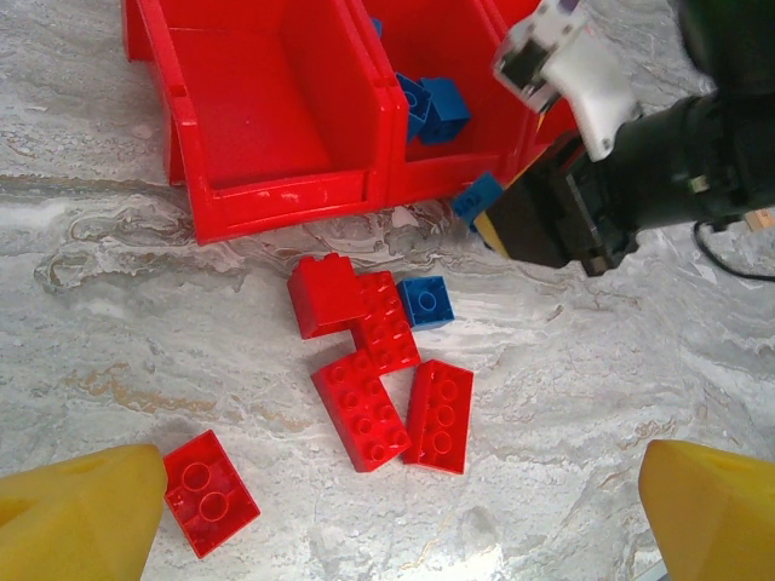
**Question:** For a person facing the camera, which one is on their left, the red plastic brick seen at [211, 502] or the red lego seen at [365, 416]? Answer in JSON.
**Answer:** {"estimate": "the red lego"}

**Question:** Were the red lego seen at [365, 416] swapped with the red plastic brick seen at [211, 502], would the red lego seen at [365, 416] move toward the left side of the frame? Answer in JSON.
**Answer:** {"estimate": "yes"}

